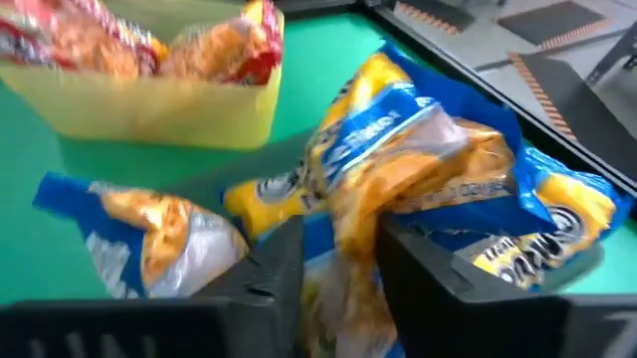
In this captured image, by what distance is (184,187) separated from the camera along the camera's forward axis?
235mm

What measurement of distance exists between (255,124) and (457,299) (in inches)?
8.06

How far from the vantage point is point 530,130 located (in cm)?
32.8

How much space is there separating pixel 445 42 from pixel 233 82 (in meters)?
2.478

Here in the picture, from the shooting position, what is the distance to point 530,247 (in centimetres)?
15.0

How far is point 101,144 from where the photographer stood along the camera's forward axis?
24.9 centimetres

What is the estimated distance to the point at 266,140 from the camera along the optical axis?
270 mm

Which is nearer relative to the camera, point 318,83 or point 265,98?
point 265,98

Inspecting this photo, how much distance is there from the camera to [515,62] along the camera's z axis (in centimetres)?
227.6

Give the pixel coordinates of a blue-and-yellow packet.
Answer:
(418, 149)

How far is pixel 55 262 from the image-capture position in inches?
7.45

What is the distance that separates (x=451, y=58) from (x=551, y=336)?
41.0 cm

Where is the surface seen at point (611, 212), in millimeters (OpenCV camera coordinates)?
(134, 16, 146)

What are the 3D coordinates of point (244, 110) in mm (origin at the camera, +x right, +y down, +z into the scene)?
(-50, -47, 227)

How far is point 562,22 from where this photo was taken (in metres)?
2.843

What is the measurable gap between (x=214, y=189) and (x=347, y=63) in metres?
0.228

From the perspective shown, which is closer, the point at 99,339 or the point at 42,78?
the point at 99,339

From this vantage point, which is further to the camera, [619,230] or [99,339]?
[619,230]
